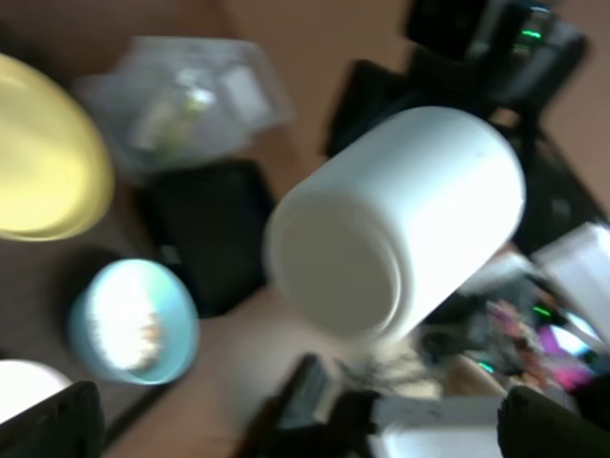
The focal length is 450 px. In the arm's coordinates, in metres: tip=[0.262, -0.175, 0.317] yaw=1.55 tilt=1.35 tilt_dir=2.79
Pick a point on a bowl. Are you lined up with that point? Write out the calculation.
Bowl: at (136, 288)
Going straight down, the gripper lands: left of the image
Offset right in the image ≈ 0.128 m
Offset up in the image ≈ 0.224 m
Image right, in the arm's axes = (cos(yaw), sin(yaw)) = (cos(1.55), sin(1.55)) = (0.021, 1.000)
Image up, in the arm's axes = (-sin(yaw), cos(yaw)) = (-1.000, 0.021)
Move = offset right · image right + offset up · image up = 0.128 · (0.021, 1.000) + 0.224 · (-1.000, 0.021) = (-0.221, 0.133) m
Goal = tip + move = (0.262, -0.175) + (-0.221, 0.133) = (0.041, -0.042) m
Length of the move = √((-0.221)² + 0.133²) = 0.258 m
Lined up (within 0.02 m)? 0.258 ≥ 0.02, so no
